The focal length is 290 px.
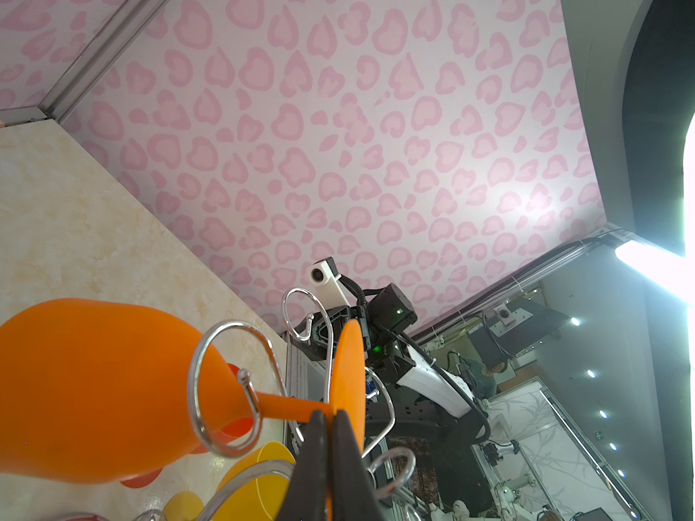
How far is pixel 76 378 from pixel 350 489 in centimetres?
13.0

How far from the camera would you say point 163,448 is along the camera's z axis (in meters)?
0.123

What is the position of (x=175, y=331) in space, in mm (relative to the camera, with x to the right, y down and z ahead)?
(-89, 34, 144)

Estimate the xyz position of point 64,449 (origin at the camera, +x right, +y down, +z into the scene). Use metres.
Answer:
(-0.117, 0.073, 0.112)

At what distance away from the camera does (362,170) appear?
71.9 cm

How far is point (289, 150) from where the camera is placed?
0.666 metres

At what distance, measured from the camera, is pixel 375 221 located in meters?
0.790

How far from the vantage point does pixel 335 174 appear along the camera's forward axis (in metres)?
0.713

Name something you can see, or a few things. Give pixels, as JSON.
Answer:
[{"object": "orange wine glass", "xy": [79, 387]}]

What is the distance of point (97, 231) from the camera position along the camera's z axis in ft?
1.557

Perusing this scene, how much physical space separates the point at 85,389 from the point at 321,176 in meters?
0.642

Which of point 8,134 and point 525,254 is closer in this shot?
point 8,134

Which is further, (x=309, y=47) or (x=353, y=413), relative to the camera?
(x=309, y=47)

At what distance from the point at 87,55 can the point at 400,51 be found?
593 mm

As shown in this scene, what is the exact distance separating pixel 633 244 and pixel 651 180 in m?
2.205

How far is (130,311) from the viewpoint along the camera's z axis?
14.5cm

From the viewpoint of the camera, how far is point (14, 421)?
0.110 metres

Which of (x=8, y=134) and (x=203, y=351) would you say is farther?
(x=8, y=134)
